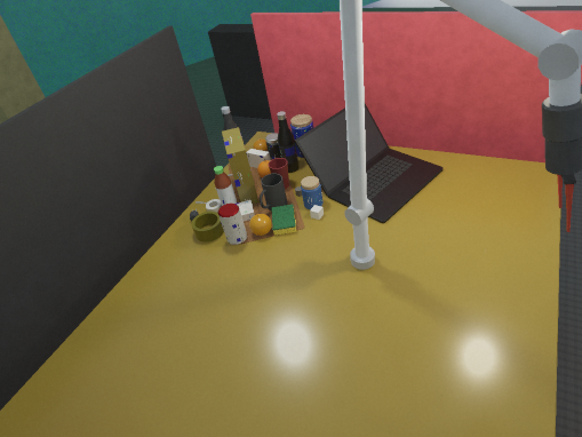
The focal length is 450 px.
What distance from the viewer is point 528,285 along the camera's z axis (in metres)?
1.14

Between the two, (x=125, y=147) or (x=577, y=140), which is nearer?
(x=577, y=140)

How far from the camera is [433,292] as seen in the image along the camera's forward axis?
117.0 cm

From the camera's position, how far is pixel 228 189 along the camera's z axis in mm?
1512

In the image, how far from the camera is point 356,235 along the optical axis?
1206 millimetres

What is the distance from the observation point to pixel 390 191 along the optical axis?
4.907 ft

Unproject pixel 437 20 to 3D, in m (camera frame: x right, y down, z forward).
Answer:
(0.499, -0.676, 1.502)

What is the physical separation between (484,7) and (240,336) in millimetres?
903

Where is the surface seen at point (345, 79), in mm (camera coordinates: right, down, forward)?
(113, -287, 918)

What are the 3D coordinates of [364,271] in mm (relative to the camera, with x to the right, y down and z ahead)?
(207, 150, 1263)

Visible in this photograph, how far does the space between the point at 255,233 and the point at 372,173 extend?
0.48 meters

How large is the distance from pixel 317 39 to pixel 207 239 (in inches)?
35.22

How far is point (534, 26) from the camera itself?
62.5 centimetres

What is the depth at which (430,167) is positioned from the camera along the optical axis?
5.125 feet

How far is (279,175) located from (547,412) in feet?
3.22

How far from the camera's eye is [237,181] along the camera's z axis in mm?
1503

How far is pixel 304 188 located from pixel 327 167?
0.484 feet

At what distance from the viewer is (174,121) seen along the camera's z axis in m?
1.92

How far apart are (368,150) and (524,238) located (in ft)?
2.04
